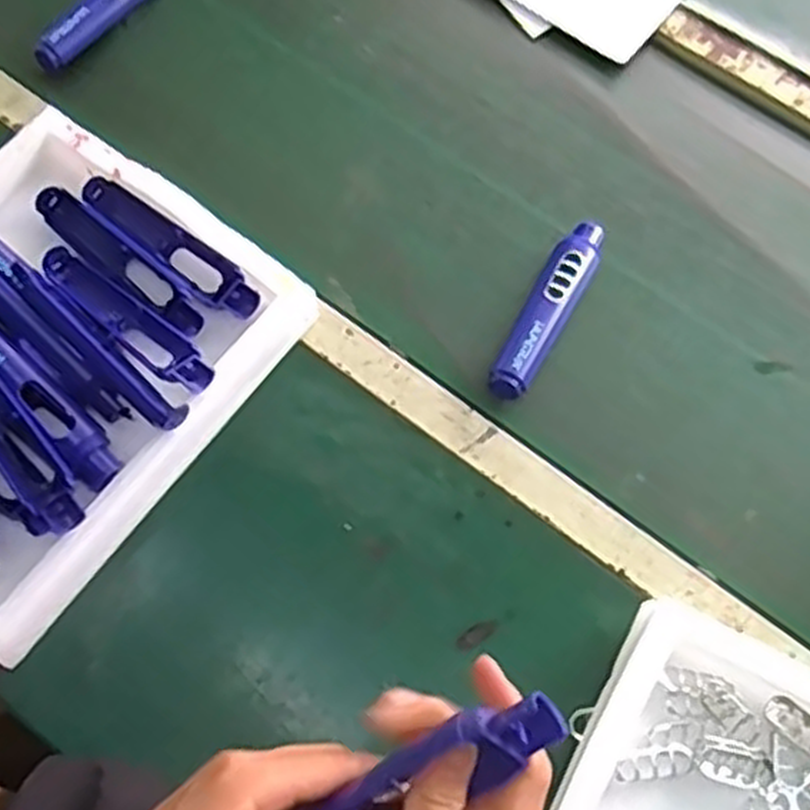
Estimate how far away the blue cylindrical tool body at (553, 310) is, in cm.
72.1
